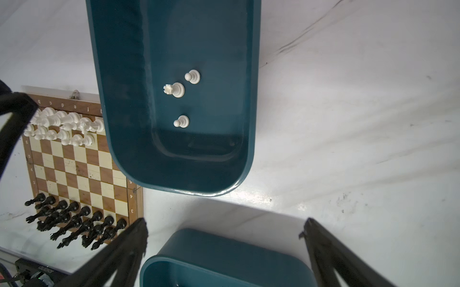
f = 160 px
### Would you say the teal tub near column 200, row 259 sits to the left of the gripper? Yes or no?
yes

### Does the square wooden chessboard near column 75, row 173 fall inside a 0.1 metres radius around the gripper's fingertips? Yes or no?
no

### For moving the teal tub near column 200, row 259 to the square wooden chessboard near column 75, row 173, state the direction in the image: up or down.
up

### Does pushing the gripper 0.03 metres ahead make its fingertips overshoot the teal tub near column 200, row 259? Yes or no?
no

